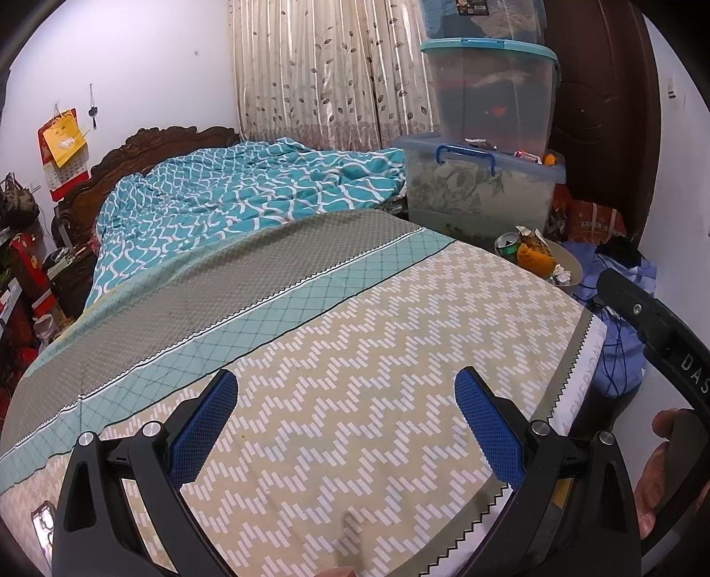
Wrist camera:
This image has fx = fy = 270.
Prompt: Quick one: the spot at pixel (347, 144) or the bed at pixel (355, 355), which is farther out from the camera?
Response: spot at pixel (347, 144)

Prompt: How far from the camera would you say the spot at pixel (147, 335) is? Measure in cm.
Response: 34.8

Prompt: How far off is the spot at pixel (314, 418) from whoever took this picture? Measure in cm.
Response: 23.6

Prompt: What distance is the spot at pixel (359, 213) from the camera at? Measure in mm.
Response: 646

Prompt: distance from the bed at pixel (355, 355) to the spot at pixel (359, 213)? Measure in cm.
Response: 44.4

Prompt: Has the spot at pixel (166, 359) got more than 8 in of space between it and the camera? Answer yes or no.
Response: Yes

